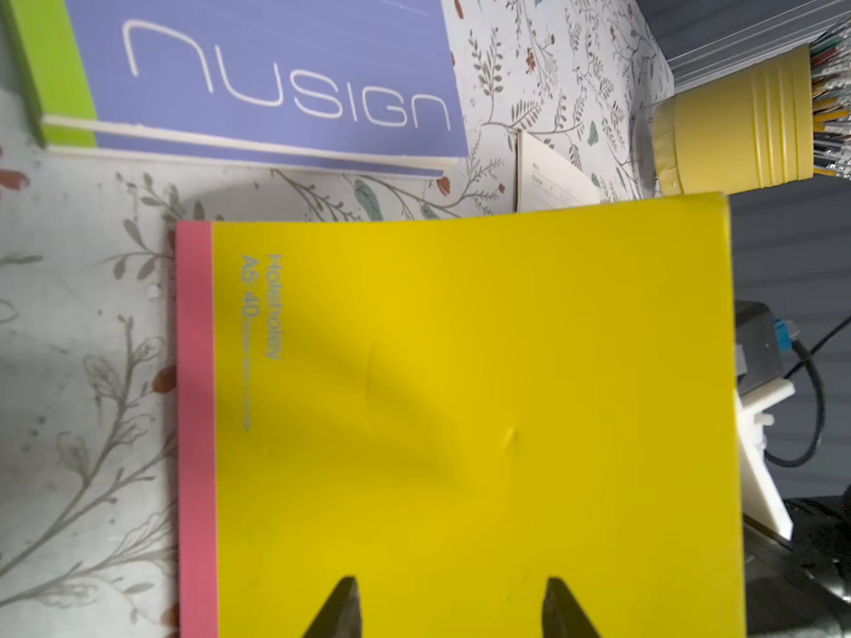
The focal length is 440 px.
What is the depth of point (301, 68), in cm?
14.2
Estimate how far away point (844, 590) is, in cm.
17.0
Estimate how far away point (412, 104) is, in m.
0.179
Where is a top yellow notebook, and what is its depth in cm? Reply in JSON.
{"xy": [461, 510], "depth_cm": 11.1}
